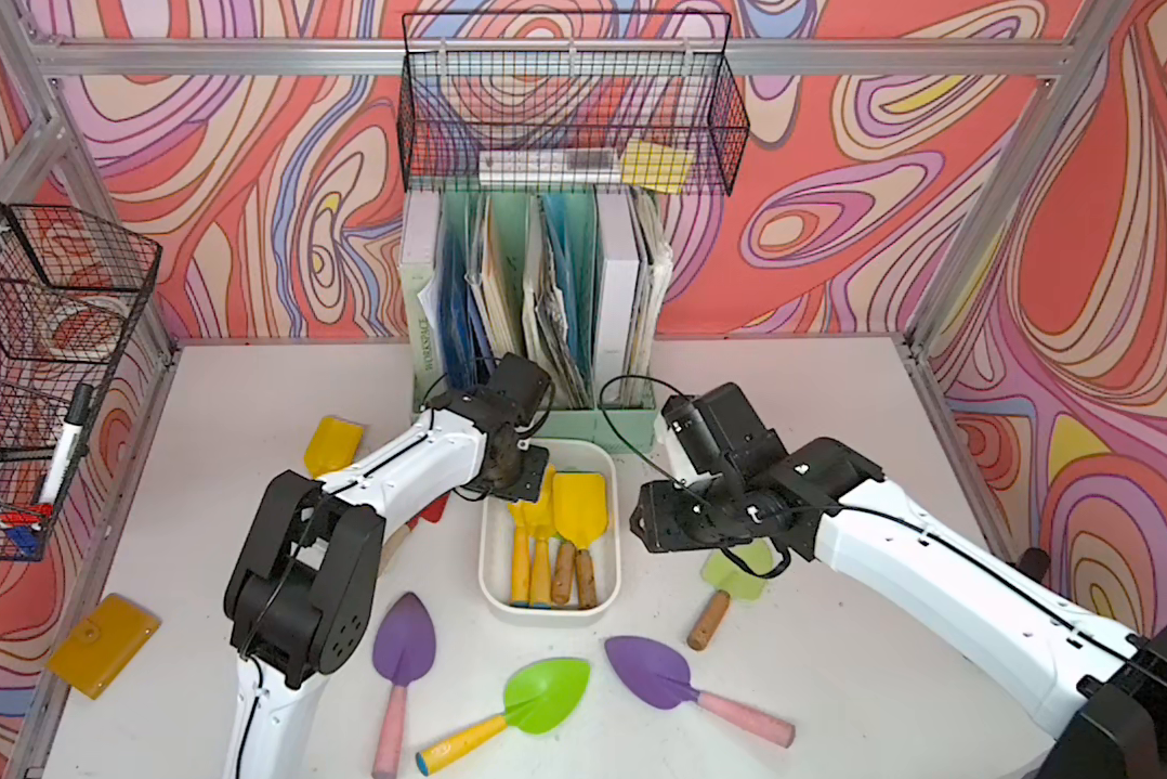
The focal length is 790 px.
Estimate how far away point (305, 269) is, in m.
1.17
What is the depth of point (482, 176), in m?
0.85
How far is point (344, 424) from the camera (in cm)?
110.3
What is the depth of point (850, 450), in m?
0.59
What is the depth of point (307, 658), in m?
0.56
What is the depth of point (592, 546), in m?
0.99
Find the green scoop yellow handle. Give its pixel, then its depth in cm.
(539, 698), 87.8 cm
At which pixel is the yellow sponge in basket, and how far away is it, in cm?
(648, 164), 92.7 cm
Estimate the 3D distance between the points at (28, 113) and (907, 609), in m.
1.04
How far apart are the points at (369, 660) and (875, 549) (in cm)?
58.4
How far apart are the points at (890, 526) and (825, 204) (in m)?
0.70
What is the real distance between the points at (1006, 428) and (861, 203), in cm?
36.0
